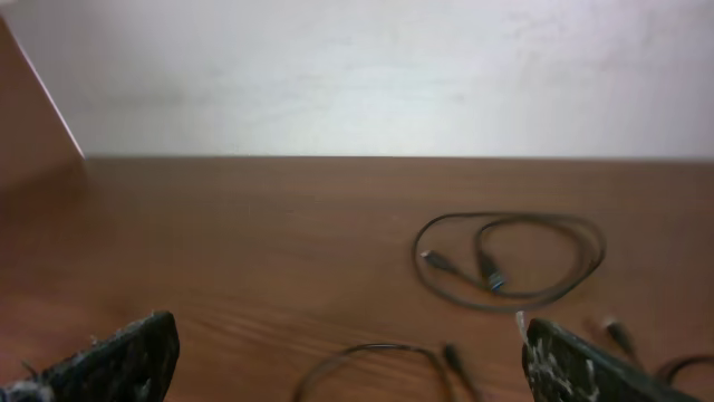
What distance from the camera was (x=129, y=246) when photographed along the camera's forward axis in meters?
0.503

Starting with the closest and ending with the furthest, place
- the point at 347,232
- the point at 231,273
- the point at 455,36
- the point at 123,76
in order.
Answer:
the point at 231,273
the point at 347,232
the point at 455,36
the point at 123,76

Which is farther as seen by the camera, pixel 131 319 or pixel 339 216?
pixel 339 216

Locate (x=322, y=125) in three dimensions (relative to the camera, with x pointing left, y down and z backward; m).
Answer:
(0.057, -0.138, -0.677)

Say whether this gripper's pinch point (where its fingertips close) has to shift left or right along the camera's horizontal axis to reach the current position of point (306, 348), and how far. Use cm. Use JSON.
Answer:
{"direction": "left", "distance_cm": 4.0}

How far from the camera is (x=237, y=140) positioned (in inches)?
30.01

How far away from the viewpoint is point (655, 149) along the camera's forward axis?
0.514 m

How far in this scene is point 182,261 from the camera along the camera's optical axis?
0.450m

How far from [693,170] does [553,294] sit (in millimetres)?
330

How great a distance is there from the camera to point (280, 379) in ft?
0.935

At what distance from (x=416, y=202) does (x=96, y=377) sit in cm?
45.3

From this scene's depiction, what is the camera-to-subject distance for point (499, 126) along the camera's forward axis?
0.573 m

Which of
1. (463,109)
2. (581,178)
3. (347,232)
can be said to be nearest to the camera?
(347,232)

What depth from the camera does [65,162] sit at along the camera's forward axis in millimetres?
930

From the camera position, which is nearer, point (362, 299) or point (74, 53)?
point (362, 299)

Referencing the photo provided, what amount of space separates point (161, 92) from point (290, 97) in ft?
1.023

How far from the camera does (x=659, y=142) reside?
1.670 ft

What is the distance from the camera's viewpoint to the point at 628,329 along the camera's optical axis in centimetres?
28.0

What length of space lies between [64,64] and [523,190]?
3.288 feet

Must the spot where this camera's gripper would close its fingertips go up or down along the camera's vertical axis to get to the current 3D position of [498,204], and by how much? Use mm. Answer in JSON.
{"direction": "up", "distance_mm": 28}

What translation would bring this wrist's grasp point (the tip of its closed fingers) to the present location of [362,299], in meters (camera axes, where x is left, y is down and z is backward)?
(-0.008, 0.062, -0.255)

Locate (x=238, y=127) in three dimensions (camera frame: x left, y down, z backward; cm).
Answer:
(23.8, -14.8, -74.6)

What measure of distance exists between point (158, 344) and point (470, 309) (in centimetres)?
28.5

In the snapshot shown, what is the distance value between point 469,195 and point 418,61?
230mm

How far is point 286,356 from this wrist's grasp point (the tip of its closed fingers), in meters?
0.237

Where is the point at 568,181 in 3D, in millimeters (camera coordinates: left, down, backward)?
(-294, -25, -492)

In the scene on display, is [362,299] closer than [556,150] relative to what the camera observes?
Yes
